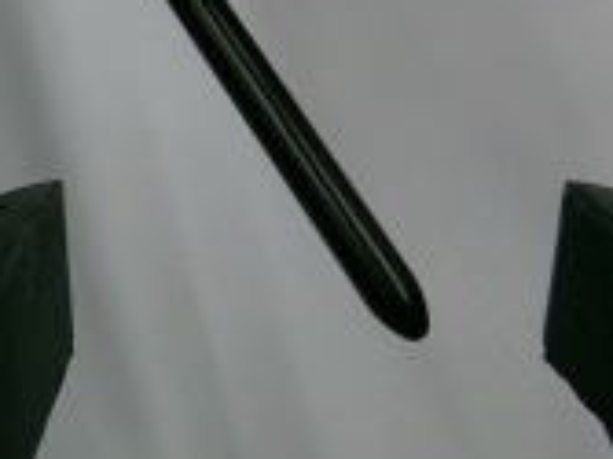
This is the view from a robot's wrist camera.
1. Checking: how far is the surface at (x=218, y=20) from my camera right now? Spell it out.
eleven centimetres
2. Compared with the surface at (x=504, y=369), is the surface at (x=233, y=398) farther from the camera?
no
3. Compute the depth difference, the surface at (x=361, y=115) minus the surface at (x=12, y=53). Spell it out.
three centimetres
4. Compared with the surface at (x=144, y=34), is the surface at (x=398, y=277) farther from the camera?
no
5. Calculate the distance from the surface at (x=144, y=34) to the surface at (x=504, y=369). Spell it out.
thirteen centimetres
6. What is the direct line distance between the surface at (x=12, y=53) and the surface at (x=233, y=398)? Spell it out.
ten centimetres
